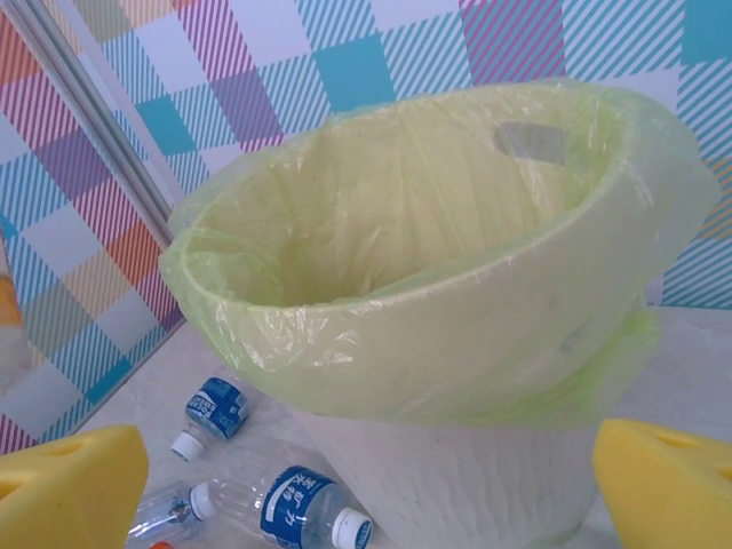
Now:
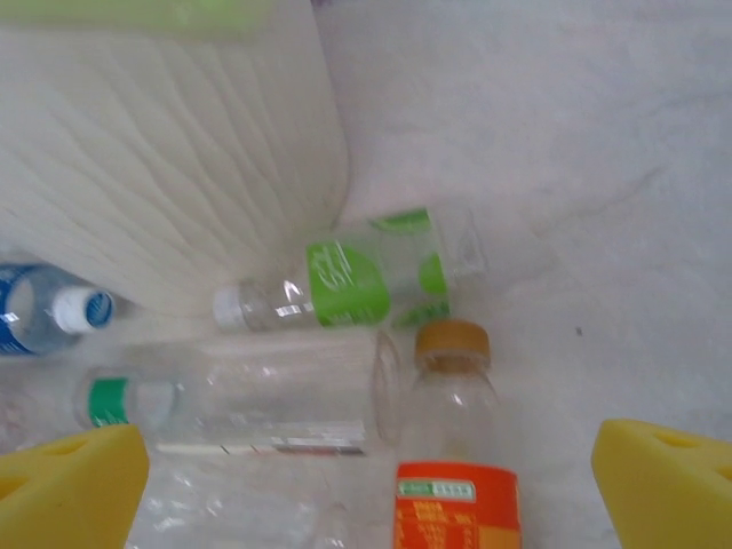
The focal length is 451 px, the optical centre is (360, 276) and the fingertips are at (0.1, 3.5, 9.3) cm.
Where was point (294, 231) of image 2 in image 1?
[551, 532]
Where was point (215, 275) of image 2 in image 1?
out of view
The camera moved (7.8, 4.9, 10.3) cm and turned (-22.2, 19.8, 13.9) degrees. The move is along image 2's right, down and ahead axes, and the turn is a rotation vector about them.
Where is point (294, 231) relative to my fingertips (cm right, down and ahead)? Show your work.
Same point in image 1: (551, 532)
Lens distortion: small
With the camera's turn undone = (551, 532) rotated by (22.2, -19.8, -13.9) degrees = (400, 298)
Parallax in x = 400 - 294 = 106 px
Pixels from centre = 400 - 360 = 40 px
Depth = (focal length × move right - pixels from centre × move ahead) / parallax = (451 × 7.8 - 40 × 10.3) / 106 = (3517.8 - 412) / 106 = 3105.8 / 106 = 29.3 cm
Right of the camera = (x - centre x) × depth / focal length = (294 - 360) × 29.3 / 451 = -4.3 cm
Down from the camera = (y - centre y) × depth / focal length = (231 - 276) × 29.3 / 451 = -2.9 cm
Offset = (right, down, depth) - fingertips = (-4.3, -2.9, 29.3) - (0.1, 3.5, 9.3) = (-4.4, -6.4, 20.0) cm
If I closed now, would that point be between the fingertips? no
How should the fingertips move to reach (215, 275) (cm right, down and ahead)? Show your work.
Same point in image 1: out of view, so can't triangulate
Depth ≈ 27.2 cm
Right of the camera = (x - centre x) × depth / focal length = (215 - 360) × 27.2 / 451 = -8.7 cm
Down from the camera = (y - centre y) × depth / focal length = (275 - 276) × 27.2 / 451 = -0.1 cm
Offset = (right, down, depth) - fingertips = (-8.7, -0.1, 27.2) - (0.1, 3.5, 9.3) = (-8.8, -3.6, 17.9) cm
If I closed now, would that point be between the fingertips? no
